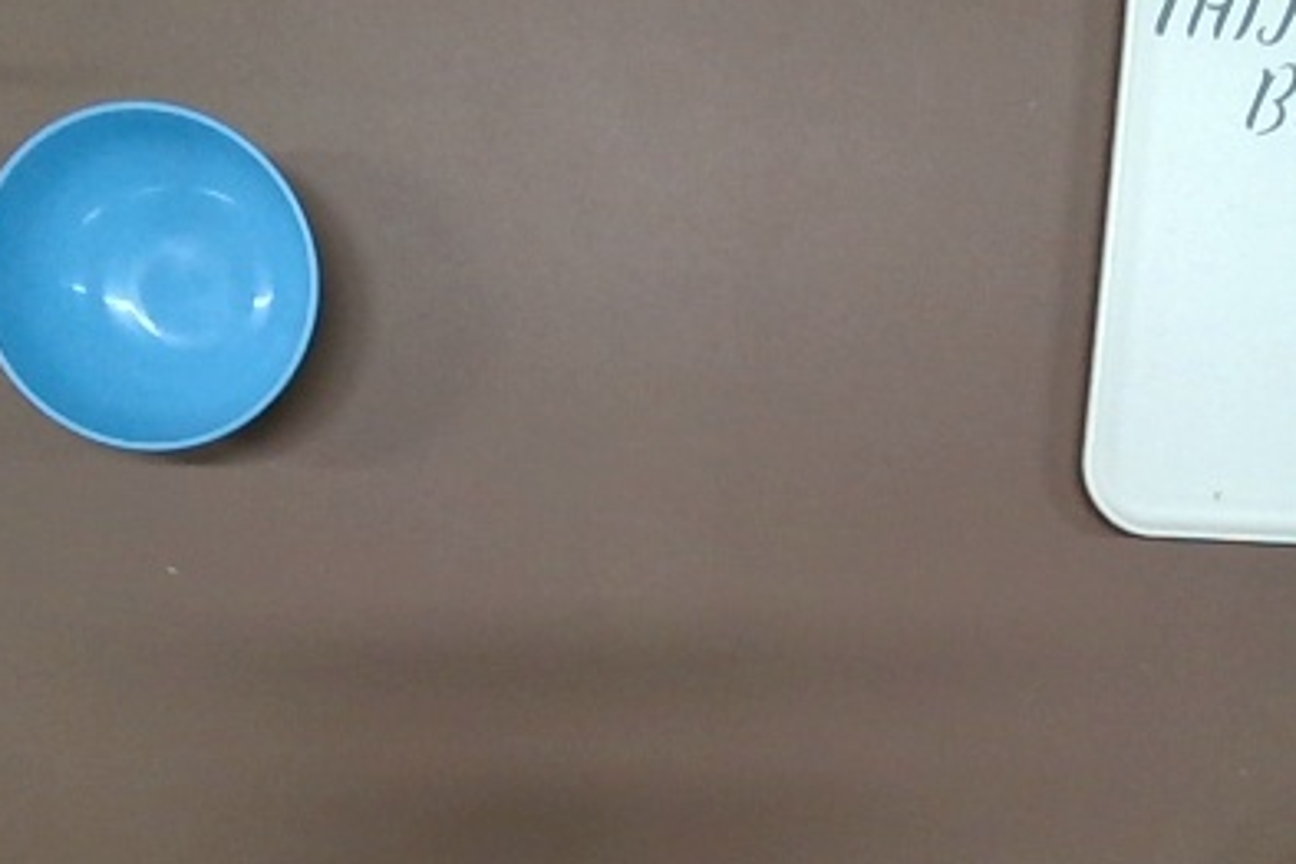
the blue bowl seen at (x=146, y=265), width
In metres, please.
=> ~0.135 m.
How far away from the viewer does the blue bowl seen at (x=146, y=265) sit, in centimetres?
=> ~53.4 cm.
